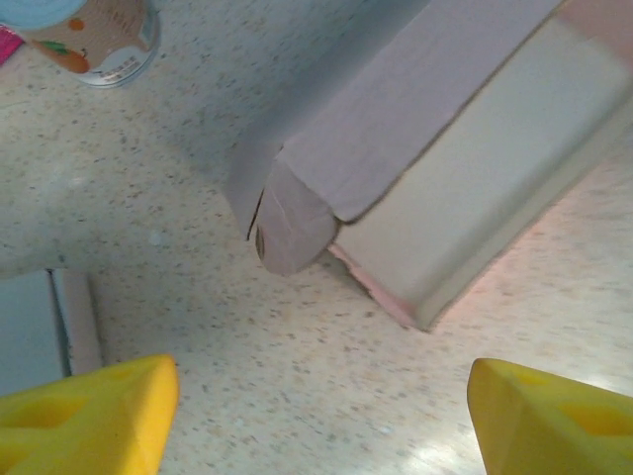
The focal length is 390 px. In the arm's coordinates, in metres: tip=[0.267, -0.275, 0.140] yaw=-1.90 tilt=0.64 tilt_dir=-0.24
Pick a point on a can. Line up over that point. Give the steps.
Can: at (102, 40)
Spot straight below the gripper: (338, 335)
Offset right in the picture ~ -0.133 m
Offset up in the picture ~ 0.167 m
Picture right, in the arm's axes = (cos(yaw), sin(yaw)) = (cos(-1.90), sin(-1.90)) = (-0.323, -0.946)
Picture up, in the arm's axes = (-sin(yaw), cos(yaw)) = (0.946, -0.323)
Move = offset right * picture right + offset up * picture up = -0.133 * (-0.323, -0.946) + 0.167 * (0.946, -0.323) = (0.201, 0.072) m
Goal = tip + move = (0.267, -0.275) + (0.201, 0.072) = (0.468, -0.203) m
Distance to move = sqrt(0.201**2 + 0.072**2) = 0.214 m
Lined up to begin with (within 0.02 m)? 0.214 >= 0.02, so no
